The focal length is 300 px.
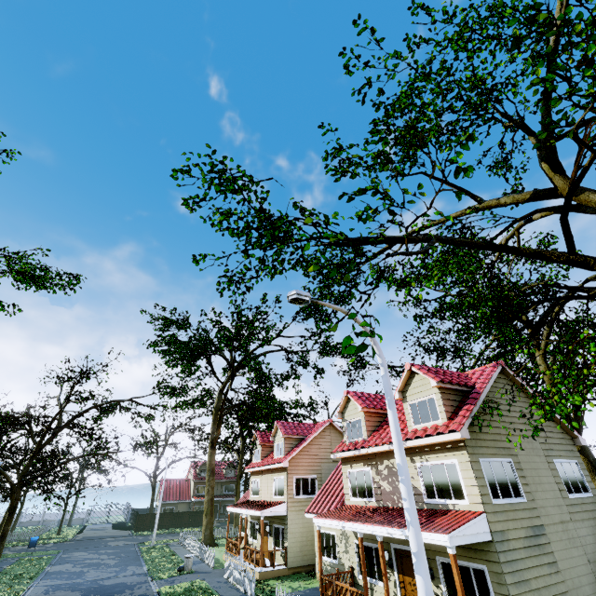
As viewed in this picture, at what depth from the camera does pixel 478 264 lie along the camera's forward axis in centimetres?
1013

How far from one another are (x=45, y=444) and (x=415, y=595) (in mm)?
22782

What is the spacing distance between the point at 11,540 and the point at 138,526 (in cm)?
1439

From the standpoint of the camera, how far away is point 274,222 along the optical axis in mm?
9273

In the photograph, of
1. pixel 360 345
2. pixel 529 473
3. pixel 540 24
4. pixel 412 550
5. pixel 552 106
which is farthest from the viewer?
pixel 540 24

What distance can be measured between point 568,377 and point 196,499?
5835cm

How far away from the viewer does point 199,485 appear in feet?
176

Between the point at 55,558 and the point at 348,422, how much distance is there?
1264 inches

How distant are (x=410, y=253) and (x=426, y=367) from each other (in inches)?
323

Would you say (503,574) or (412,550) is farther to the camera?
(503,574)

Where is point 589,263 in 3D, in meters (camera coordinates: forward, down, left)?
(7.46, -0.87, -7.31)

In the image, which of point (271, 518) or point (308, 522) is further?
point (271, 518)

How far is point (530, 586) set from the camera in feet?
30.5

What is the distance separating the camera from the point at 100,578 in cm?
2053

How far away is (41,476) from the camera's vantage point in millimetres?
17203

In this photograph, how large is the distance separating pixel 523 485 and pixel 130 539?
149ft

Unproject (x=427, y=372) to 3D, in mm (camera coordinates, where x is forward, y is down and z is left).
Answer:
(12969, 3262, -5654)

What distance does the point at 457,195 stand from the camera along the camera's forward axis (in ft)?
16.2

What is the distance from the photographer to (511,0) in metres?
5.02

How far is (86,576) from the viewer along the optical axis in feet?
69.3

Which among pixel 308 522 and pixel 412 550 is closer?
pixel 412 550

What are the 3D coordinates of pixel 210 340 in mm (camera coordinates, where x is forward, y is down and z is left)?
(38188, 5430, 11158)

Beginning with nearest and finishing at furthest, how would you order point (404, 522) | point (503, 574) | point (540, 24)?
point (503, 574) < point (404, 522) < point (540, 24)
